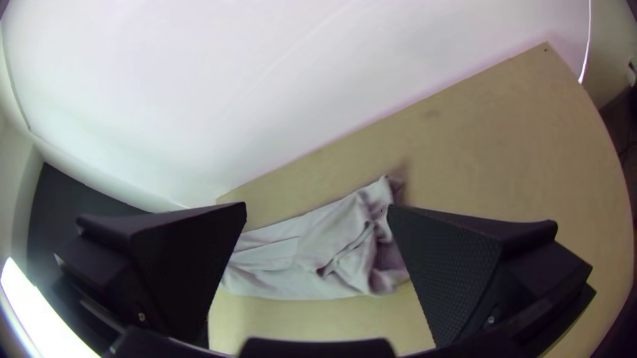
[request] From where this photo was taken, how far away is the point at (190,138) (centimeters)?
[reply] 56.0 centimeters
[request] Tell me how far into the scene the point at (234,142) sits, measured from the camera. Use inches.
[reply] 22.7 inches
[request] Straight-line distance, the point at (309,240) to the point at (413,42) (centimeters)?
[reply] 42.9 centimeters
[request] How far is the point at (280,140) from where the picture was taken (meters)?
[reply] 0.568 meters
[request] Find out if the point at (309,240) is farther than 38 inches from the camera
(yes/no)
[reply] no
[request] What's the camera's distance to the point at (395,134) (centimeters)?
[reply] 42.3 centimeters
